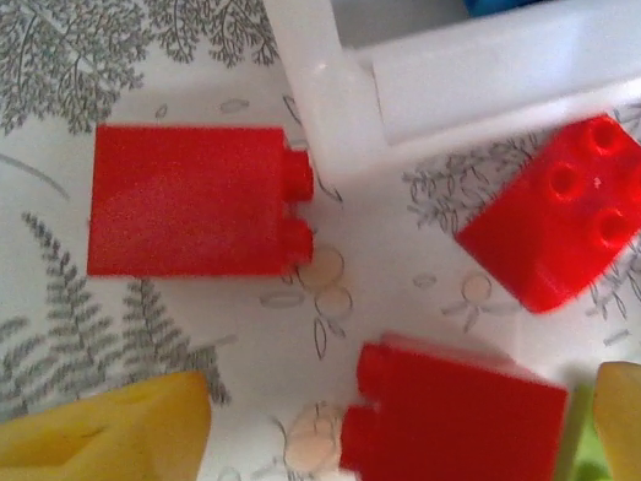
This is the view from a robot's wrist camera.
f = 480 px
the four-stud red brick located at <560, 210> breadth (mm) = 32
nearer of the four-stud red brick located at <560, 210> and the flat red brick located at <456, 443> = flat red brick
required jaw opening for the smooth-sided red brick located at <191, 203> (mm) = 30
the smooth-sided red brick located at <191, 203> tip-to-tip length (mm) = 49
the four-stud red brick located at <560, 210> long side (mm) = 50
